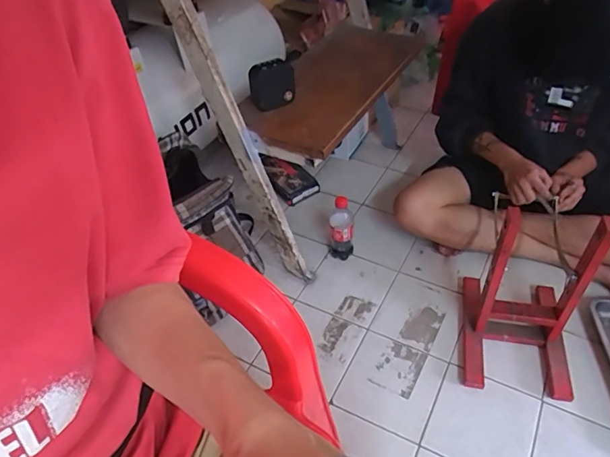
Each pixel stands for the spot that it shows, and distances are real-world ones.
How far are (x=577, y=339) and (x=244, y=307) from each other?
3.362 ft

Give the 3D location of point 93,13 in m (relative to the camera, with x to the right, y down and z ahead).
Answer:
(-0.114, -0.117, 0.263)

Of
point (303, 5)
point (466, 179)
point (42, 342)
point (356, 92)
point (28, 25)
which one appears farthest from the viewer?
point (303, 5)

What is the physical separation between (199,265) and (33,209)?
0.26 m

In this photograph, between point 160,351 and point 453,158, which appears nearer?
point 160,351

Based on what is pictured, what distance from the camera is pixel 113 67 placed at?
286 millimetres

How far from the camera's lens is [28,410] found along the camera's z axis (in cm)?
30.0

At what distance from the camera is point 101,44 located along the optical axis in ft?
0.90

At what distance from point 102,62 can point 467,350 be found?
3.455ft

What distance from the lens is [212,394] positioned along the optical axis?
0.834ft

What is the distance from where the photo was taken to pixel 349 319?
3.934 ft

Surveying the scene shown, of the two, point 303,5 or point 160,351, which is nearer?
point 160,351

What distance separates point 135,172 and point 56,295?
0.09 m

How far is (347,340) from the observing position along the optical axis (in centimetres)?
114.7

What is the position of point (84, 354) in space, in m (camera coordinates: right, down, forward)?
(-0.147, 0.085, 0.326)

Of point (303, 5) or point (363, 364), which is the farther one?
point (303, 5)

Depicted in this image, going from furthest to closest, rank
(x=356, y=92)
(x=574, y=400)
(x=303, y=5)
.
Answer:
1. (x=303, y=5)
2. (x=356, y=92)
3. (x=574, y=400)

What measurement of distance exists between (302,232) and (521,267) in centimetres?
67.7

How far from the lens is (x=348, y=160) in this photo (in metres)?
1.79

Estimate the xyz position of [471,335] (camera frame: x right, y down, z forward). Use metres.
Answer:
(0.412, 0.264, 1.121)

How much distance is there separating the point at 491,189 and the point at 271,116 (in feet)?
2.08

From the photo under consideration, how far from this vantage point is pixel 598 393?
1.03 meters

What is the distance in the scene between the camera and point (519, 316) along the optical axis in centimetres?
104.3
